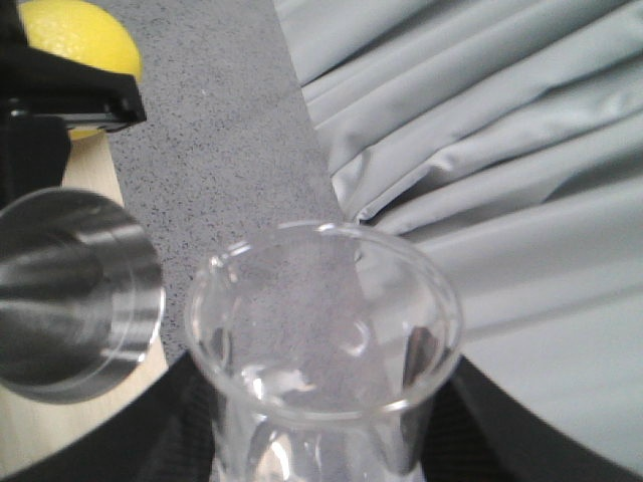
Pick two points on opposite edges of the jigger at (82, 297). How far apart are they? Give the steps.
Real span ≈ 4.6 cm
Opposite edges: (82, 191), (82, 399)
Span in pixels = 399 − 191 = 208 px
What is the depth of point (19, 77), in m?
0.143
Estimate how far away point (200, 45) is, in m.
0.456
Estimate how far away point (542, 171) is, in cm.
47.8
